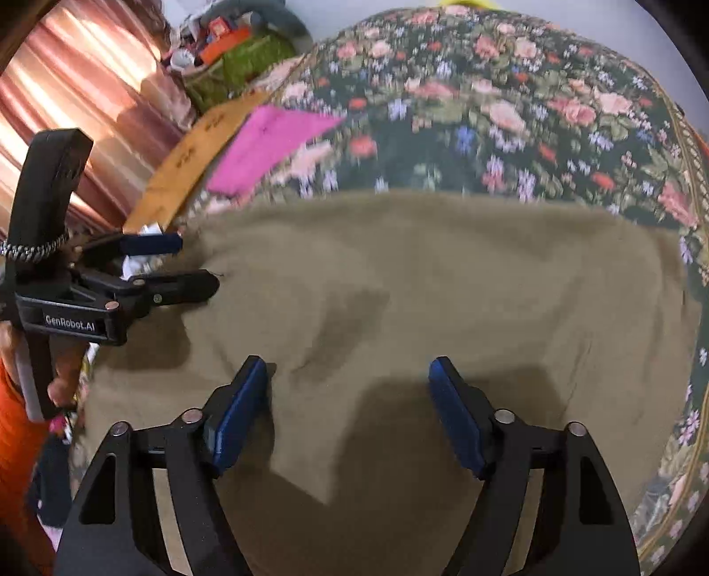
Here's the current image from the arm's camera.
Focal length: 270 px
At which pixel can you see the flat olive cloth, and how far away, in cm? (443, 275), 12.5 centimeters
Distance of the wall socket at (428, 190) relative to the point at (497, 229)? This photo doesn't show any wall socket.
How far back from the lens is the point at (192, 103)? 123.9 centimeters
